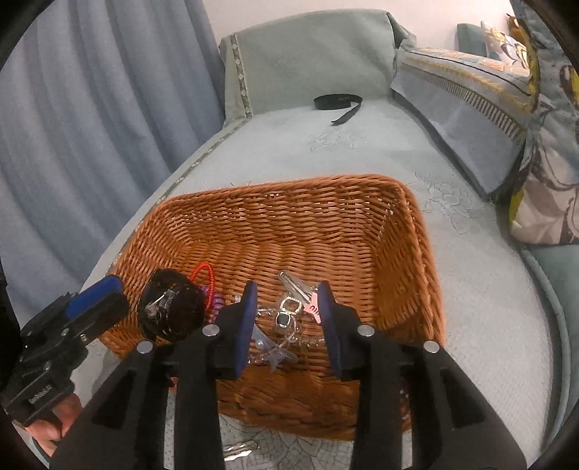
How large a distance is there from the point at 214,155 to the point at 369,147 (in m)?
0.400

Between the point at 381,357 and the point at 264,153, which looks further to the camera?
the point at 264,153

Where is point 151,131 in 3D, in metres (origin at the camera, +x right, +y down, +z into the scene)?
(-0.460, -0.345, 0.584)

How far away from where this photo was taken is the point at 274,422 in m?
0.078

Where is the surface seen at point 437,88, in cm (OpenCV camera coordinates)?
(36.3, -35.6, 36.2)

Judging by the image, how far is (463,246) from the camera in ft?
0.626

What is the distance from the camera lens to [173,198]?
251 millimetres

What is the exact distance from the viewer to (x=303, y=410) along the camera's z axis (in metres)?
0.084

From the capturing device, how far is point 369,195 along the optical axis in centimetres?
18.6

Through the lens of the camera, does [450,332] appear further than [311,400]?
Yes

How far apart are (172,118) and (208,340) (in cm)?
81.1

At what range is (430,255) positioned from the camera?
117mm

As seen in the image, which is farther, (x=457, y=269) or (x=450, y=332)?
(x=457, y=269)

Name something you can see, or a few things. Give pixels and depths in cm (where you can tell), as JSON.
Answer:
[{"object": "black band", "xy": [336, 101]}, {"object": "brown wicker basket", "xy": [325, 224], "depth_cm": 21.1}, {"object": "red cord", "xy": [204, 274]}, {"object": "dark-stoned pendant", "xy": [284, 318], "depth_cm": 14.9}, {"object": "black watch", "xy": [173, 311], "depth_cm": 14.4}, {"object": "silver clip", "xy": [293, 283], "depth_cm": 16.9}]

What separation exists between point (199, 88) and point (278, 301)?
3.311 feet

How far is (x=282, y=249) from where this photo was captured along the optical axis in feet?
0.731

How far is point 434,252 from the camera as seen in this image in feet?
0.638

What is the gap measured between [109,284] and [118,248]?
303 mm
